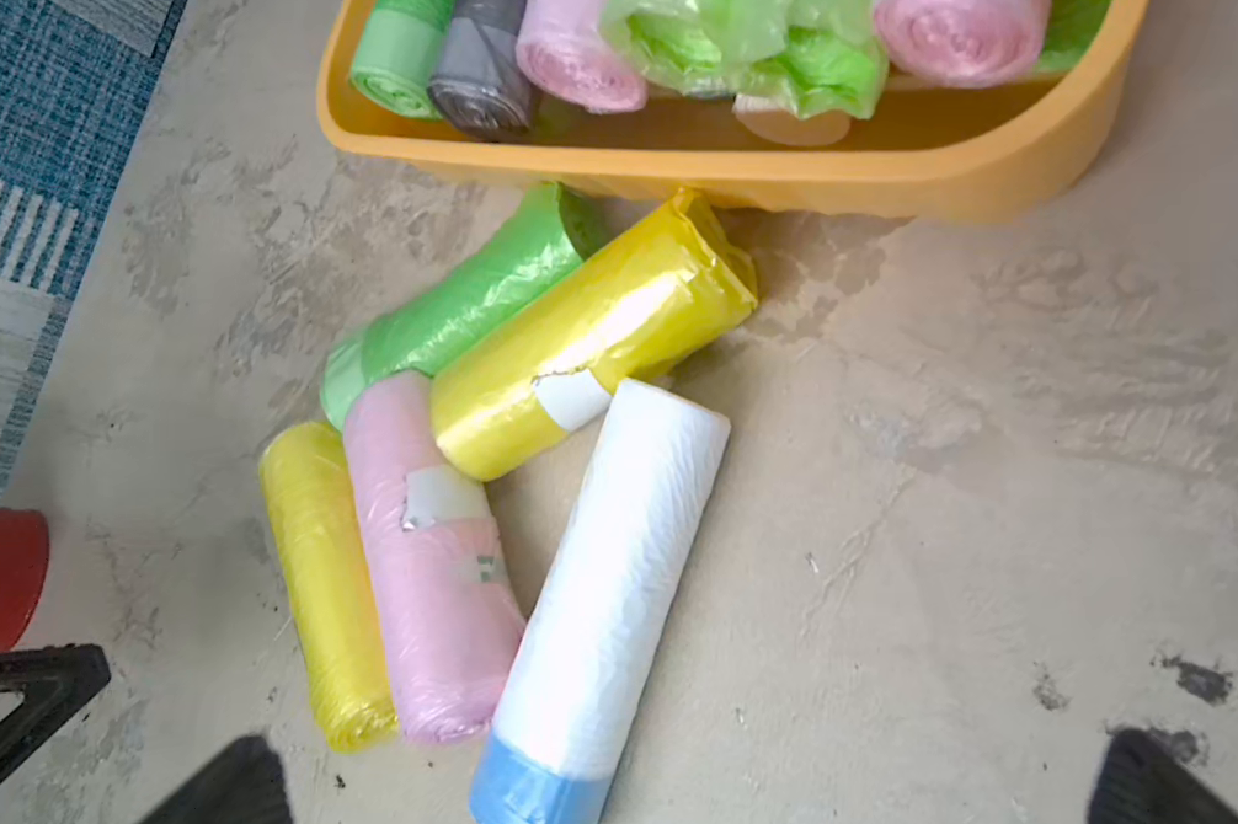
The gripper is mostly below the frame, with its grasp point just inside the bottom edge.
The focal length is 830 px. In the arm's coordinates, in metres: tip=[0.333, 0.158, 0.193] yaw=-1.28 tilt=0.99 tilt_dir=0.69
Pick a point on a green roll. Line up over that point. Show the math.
Green roll: at (398, 51)
Going straight down, the gripper lands at: (1006, 753)
Offset right in the picture ≈ -0.193 m
Offset up in the picture ≈ 0.248 m
Picture right, in the arm's axes = (cos(yaw), sin(yaw)) = (cos(-1.28), sin(-1.28)) = (0.287, -0.958)
Picture up, in the arm's axes = (-sin(yaw), cos(yaw)) = (0.958, 0.287)
Move = offset right * picture right + offset up * picture up = -0.193 * (0.287, -0.958) + 0.248 * (0.958, 0.287) = (0.182, 0.256) m
Goal = tip + move = (0.333, 0.158) + (0.182, 0.256) = (0.515, 0.414) m
Distance to move = sqrt(0.182^2 + 0.256^2) = 0.314 m
Already lined up (within 0.02 m)? 0.314 >= 0.02, so no
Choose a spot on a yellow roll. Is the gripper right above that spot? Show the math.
Yellow roll: at (308, 487)
Going straight down, the gripper lands at: (1006, 753)
Offset right in the picture ≈ -0.274 m
Offset up in the picture ≈ 0.093 m
Picture right, in the arm's axes = (cos(yaw), sin(yaw)) = (cos(-1.28), sin(-1.28)) = (0.287, -0.958)
Picture up, in the arm's axes = (-sin(yaw), cos(yaw)) = (0.958, 0.287)
Move = offset right * picture right + offset up * picture up = -0.274 * (0.287, -0.958) + 0.093 * (0.958, 0.287) = (0.010, 0.289) m
Goal = tip + move = (0.333, 0.158) + (0.010, 0.289) = (0.343, 0.447) m
Distance to move = sqrt(0.010^2 + 0.289^2) = 0.289 m
Lined up (within 0.02 m)? 0.289 >= 0.02, so no
